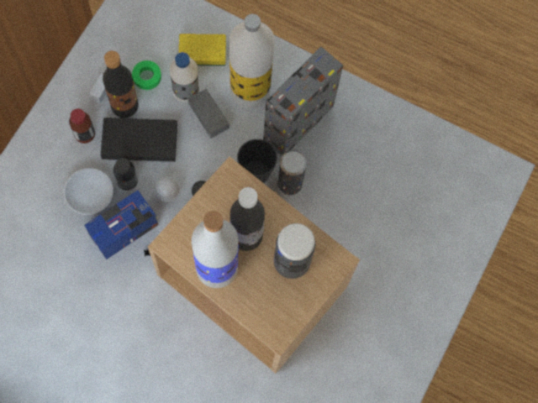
<question>The point at <278, 237> to the bottle located at <215, 250>, how far?
(a) 25 centimetres
(b) 13 centimetres</question>
<answer>b</answer>
<question>The box located at <139, 139> to the block located at <97, 91>, how far?
(a) 9 centimetres
(b) 6 centimetres
(c) 22 centimetres
(d) 14 centimetres</question>
<answer>d</answer>
<question>The point at <116, 356> to the point at <92, 93>, how far?
(a) 56 centimetres
(b) 107 centimetres</question>
<answer>a</answer>
<question>The point at <196, 37> to the point at <466, 350>, how far?
(a) 178 centimetres
(b) 84 centimetres
(c) 122 centimetres
(d) 260 centimetres</question>
<answer>c</answer>
<question>The point at <74, 133> to the point at <289, 145>, how far?
(a) 77 centimetres
(b) 45 centimetres</question>
<answer>b</answer>
<question>For this image, is the camera closer to the box located at <139, 139> or not, when compared with the bottle located at <215, 250>?
(a) Yes
(b) No</question>
<answer>b</answer>
<question>i need the depth for the point at <74, 133>
(a) 407 centimetres
(b) 808 centimetres
(c) 205 centimetres
(d) 103 centimetres</question>
<answer>c</answer>
